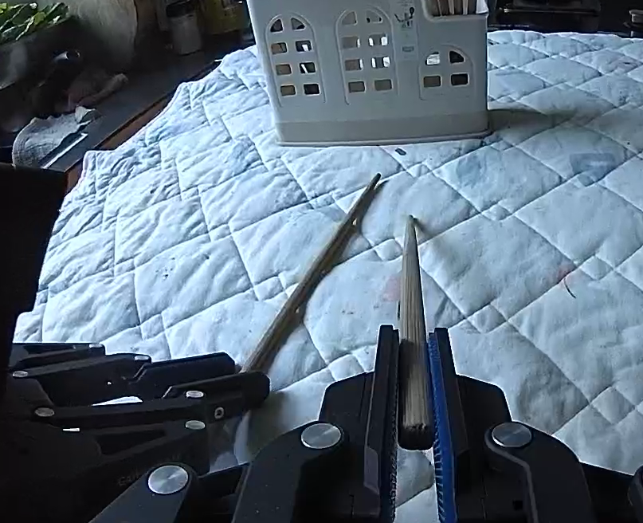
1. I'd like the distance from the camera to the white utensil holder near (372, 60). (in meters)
roughly 0.361m
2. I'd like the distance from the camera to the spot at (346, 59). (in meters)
roughly 0.363m
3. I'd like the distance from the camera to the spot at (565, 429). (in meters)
roughly 0.180m
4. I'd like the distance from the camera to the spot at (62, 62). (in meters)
roughly 0.684m
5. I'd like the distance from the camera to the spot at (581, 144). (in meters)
roughly 0.346m
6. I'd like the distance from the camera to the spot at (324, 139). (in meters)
roughly 0.418m
